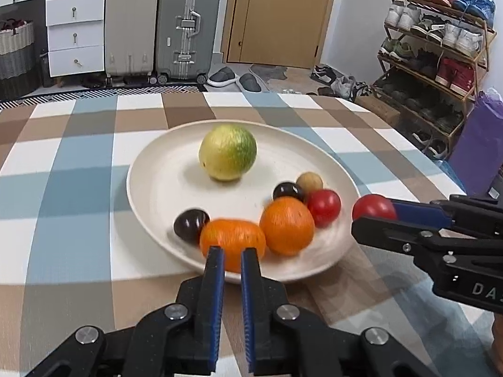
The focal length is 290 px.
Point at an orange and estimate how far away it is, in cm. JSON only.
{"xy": [288, 226], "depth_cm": 18.7}
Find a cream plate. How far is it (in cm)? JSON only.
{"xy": [166, 181], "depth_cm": 25.0}
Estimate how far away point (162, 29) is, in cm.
143.9
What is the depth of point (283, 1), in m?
1.97
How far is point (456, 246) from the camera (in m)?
0.11
